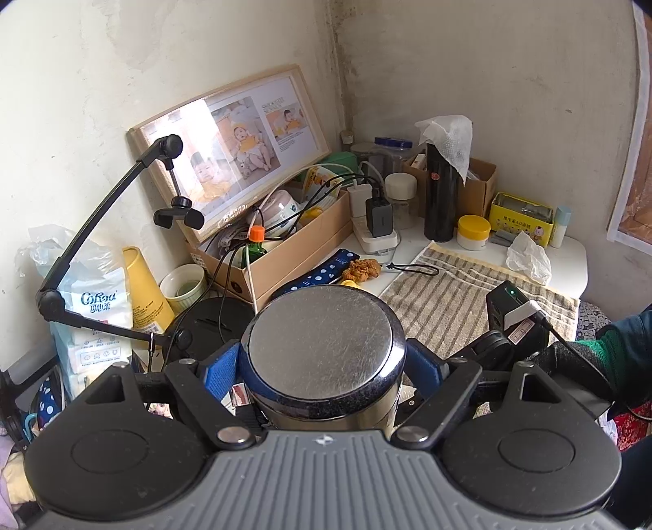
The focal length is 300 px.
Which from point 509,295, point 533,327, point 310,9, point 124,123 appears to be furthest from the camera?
point 310,9

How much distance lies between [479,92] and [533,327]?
0.535 metres

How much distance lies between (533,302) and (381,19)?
683 mm

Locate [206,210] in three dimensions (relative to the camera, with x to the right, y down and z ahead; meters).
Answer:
(-0.203, -0.106, 0.493)

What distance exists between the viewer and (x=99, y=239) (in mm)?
388

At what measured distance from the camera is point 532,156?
512 millimetres

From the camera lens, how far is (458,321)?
41.9 centimetres

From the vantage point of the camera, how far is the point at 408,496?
41 millimetres

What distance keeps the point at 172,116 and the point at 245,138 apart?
152mm

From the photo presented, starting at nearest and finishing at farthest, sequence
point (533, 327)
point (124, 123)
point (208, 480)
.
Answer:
point (208, 480) < point (533, 327) < point (124, 123)

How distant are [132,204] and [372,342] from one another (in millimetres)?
478

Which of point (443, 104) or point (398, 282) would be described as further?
point (443, 104)

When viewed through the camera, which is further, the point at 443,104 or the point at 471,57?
the point at 443,104

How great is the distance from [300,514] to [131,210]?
1.709 feet

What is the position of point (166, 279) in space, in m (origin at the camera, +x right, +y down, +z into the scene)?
(-0.294, 0.013, 0.516)

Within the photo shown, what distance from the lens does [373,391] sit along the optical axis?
100mm

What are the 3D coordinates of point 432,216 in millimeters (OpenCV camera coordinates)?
(209, -107, 557)

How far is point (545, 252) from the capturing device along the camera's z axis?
1.670 feet

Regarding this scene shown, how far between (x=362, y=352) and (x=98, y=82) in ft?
1.660

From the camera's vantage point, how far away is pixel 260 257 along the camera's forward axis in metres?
0.454

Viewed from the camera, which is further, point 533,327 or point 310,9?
point 310,9

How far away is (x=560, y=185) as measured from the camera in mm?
498

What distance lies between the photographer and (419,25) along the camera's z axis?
48.5 centimetres
